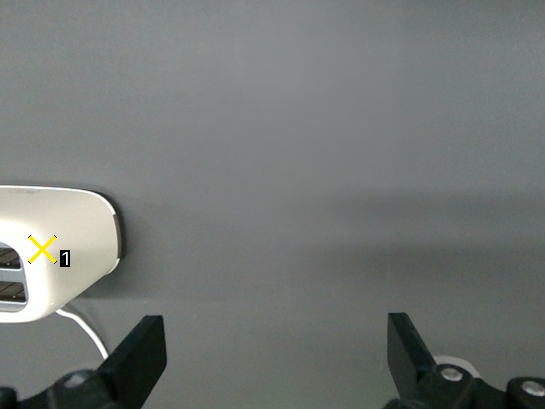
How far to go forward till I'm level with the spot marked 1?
approx. 10.1 inches
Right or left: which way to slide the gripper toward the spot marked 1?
left
